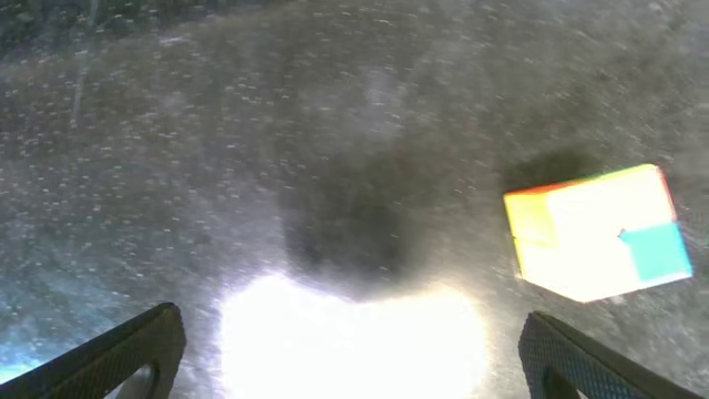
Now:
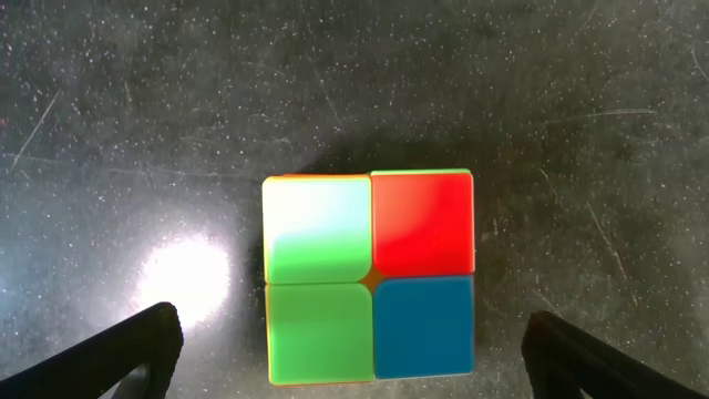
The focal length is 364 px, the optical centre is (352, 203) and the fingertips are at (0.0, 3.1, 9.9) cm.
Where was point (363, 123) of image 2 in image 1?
[542, 153]
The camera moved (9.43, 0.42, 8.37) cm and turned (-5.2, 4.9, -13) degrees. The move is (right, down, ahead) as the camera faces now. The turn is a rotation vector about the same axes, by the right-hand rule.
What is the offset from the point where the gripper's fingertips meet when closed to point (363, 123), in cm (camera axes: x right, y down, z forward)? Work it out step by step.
In image 1: (542, 153)
Lens distortion: small
Without the rotation = (542, 153) rotated by (5.2, -4.9, 13) degrees = (516, 161)
Parallax in x = 516 - 363 = 153 px
Pixels from centre = 516 - 352 = 164 px
Depth = (focal length * move right - pixels from centre * move ahead) / parallax = (364 * 9.43 - 164 * 8.37) / 153 = (3432.52 - 1372.68) / 153 = 2059.84 / 153 = 13.5 cm
Right of the camera = (x - centre x) * depth / focal length = (363 - 352) * 13.5 / 364 = 0.4 cm
Down from the camera = (y - centre y) * depth / focal length = (123 - 203) * 13.5 / 364 = -3.0 cm
Offset = (right, down, depth) - fingertips = (0.4, -3.0, 13.5) - (0.0, 3.1, 9.9) = (0.4, -6.1, 3.6) cm
Between the fingers? no
